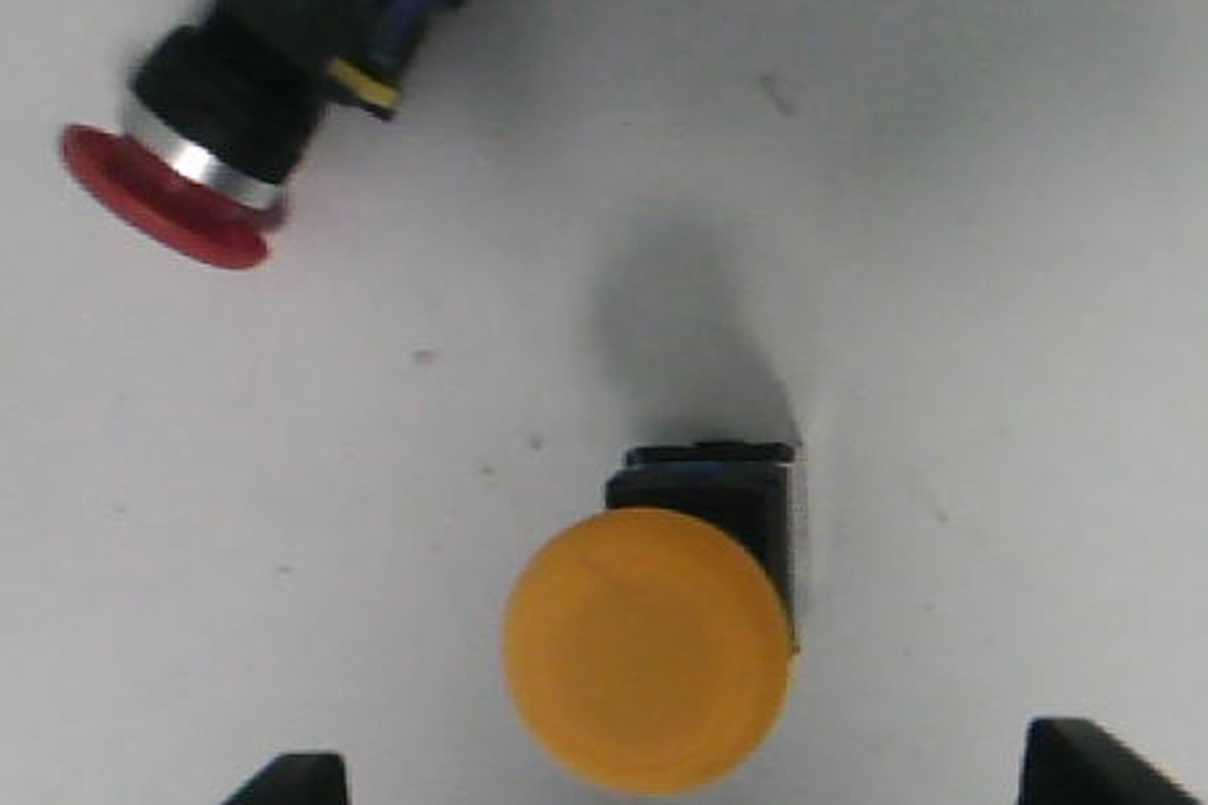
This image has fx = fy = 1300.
What's the actual width across the yellow button at pixel (649, 646), in cm? Say it as you would aloud.

four centimetres

For this image, determine the depth of the yellow button at pixel (649, 646). [cm] Say it as you would aloud.

seventeen centimetres

